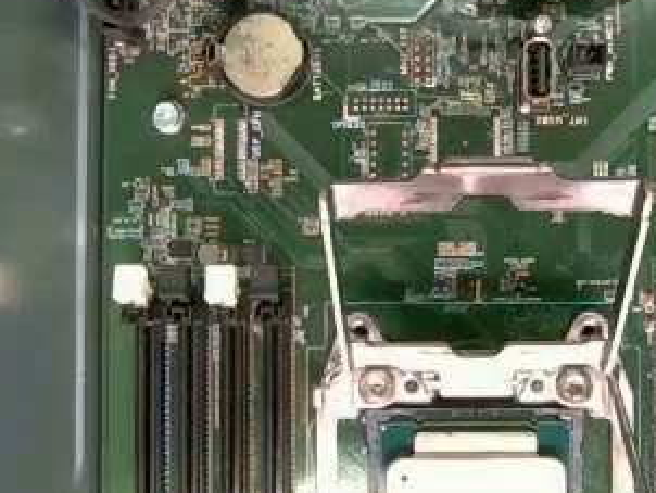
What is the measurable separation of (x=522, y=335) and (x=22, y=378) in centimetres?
11.1

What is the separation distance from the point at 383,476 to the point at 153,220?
8.3 cm

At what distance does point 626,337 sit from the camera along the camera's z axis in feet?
0.658

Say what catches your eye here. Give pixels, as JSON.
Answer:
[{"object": "cpu cover", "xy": [489, 183]}]

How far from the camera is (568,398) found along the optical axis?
19.6 centimetres

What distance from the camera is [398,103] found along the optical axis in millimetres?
208

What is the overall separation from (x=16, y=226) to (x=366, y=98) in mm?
83

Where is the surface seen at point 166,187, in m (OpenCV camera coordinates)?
(-0.039, -0.014, 0.216)

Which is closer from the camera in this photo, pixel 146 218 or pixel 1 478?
pixel 1 478

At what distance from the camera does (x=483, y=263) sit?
0.205 meters

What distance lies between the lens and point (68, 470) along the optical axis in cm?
20.6

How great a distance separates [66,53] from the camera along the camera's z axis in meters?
0.203

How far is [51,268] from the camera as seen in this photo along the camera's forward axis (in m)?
0.197

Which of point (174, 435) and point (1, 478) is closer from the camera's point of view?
point (1, 478)

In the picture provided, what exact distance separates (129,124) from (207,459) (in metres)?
0.083

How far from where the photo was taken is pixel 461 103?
0.676 feet

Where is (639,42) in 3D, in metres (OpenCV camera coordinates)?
(0.076, -0.050, 0.201)
